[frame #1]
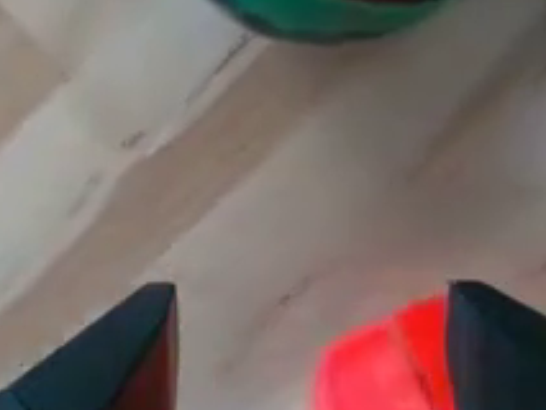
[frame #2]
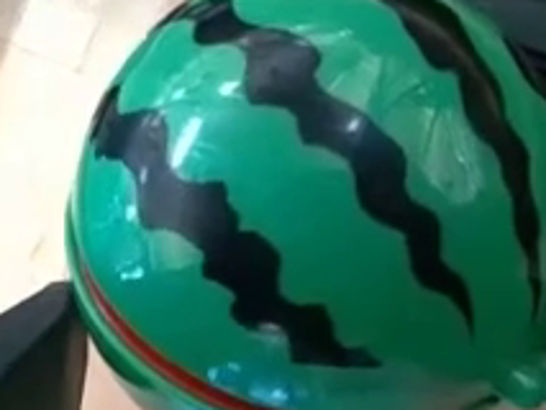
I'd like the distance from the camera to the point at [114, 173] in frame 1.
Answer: 18.6 centimeters
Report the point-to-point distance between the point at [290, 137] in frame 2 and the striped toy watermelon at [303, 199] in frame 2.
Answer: 0.6 centimeters
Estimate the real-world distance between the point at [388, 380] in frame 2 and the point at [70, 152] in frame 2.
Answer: 8.9 centimeters
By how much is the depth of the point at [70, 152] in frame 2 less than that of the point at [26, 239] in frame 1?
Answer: 3.8 centimeters
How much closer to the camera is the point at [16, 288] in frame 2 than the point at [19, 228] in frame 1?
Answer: 3.6 centimeters
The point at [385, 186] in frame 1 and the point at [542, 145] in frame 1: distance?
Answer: 3.2 centimeters
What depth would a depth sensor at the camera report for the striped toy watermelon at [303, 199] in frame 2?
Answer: 8.0 centimeters
